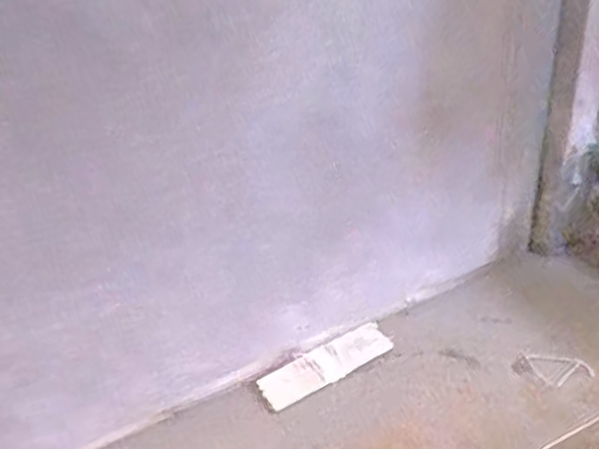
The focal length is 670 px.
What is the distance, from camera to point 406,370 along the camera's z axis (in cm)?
71.1

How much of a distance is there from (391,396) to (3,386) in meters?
0.366

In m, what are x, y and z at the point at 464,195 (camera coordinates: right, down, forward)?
(0.183, -0.032, 0.737)

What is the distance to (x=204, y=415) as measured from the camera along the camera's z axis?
704mm

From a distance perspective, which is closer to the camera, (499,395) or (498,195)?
(499,395)

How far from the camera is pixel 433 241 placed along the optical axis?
0.745 metres

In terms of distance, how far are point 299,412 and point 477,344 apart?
0.204 meters

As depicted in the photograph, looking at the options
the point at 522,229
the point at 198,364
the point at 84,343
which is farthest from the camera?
the point at 522,229

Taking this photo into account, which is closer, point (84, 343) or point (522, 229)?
point (84, 343)

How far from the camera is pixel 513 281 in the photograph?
77.0 centimetres

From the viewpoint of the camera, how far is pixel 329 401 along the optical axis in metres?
0.700

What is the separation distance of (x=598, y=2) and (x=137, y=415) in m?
0.604

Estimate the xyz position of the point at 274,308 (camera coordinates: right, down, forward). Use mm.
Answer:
(-26, 88, 706)

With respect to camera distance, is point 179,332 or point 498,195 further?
point 498,195

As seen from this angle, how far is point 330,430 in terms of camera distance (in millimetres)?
670

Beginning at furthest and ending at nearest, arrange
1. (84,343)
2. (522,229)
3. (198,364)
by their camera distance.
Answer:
(522,229) → (198,364) → (84,343)

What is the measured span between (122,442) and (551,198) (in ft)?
1.743

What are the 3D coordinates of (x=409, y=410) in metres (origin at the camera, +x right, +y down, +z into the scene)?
(0.111, 0.188, 0.674)

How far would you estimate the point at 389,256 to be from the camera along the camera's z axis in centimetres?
72.9

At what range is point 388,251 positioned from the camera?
0.724m

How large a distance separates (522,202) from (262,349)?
0.340m

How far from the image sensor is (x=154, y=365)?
679 millimetres

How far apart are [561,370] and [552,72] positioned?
1.008ft
